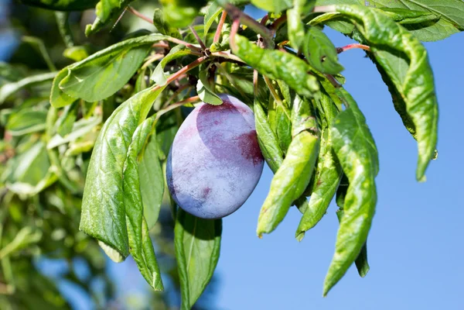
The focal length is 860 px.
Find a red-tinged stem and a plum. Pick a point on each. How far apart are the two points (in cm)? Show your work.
Red-tinged stem: at (183, 70), depth ≈ 32.0 cm
Plum: at (214, 159), depth ≈ 30.9 cm
Difference across the image ≈ 3.5 cm
Depth difference = 32.0 - 30.9 = 1.1 cm
Straight-line distance = sqrt(difference across the image^2 + depth difference^2) = sqrt(3.5^2 + 1.1^2) = 3.7 cm
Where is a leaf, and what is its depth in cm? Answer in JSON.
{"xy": [359, 186], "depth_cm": 26.2}
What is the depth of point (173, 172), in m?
0.32
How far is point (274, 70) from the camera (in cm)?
26.5
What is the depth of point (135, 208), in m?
0.30
